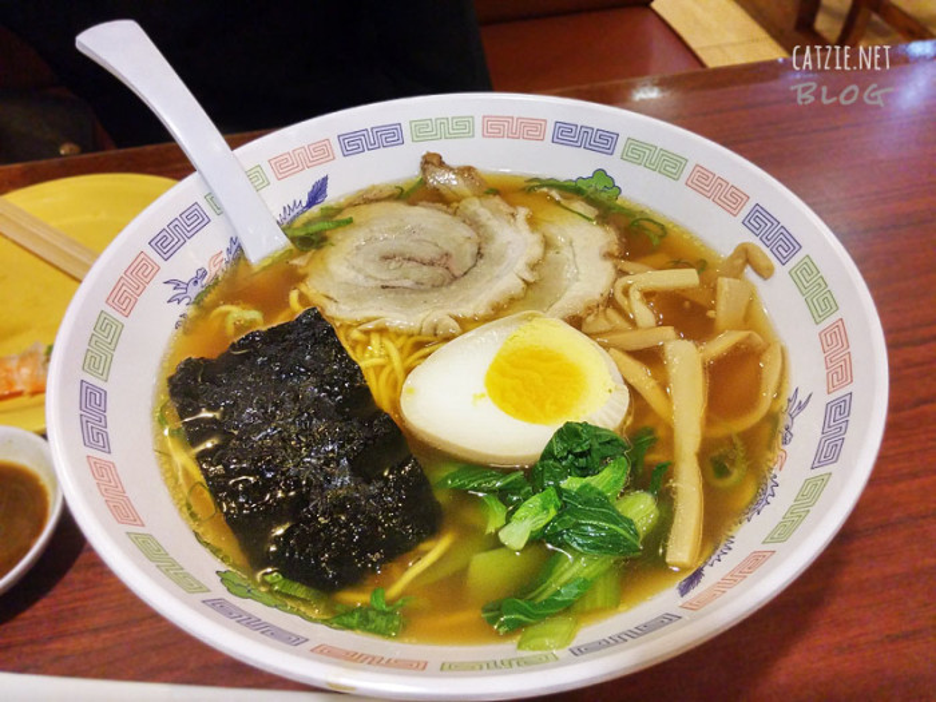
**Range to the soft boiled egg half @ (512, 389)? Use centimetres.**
25.7 centimetres.

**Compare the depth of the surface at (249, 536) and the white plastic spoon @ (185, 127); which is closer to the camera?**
The surface at (249, 536).

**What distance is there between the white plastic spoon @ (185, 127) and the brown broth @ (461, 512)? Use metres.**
0.148 metres.

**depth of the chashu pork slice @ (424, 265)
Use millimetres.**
302 millimetres.

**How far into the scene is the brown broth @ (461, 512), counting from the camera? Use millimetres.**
243 millimetres.

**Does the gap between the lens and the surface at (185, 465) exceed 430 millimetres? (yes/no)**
No.

